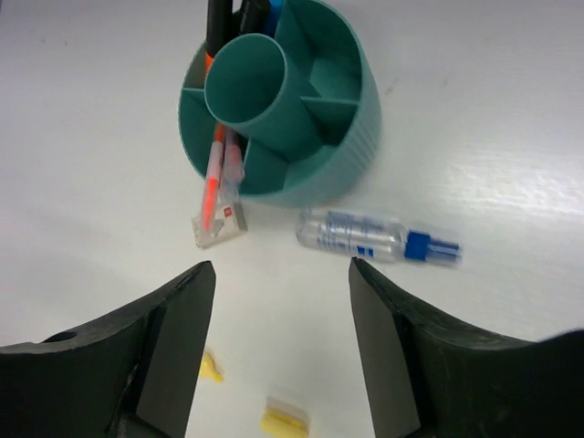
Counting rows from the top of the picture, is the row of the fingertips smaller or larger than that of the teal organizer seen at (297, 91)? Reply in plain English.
The row number is larger for the fingertips.

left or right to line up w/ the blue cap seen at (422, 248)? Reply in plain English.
Relative to the end effector, the blue cap seen at (422, 248) falls on the right.

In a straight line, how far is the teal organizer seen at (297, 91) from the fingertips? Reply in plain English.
The gap between the jaw tips and the teal organizer seen at (297, 91) is about 13.2 centimeters.

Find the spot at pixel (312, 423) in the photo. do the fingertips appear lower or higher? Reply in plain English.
The fingertips are higher in the photo.

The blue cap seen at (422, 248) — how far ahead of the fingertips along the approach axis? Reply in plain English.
The gripper's remaining advance to be level with the blue cap seen at (422, 248) is 7.7 centimeters.

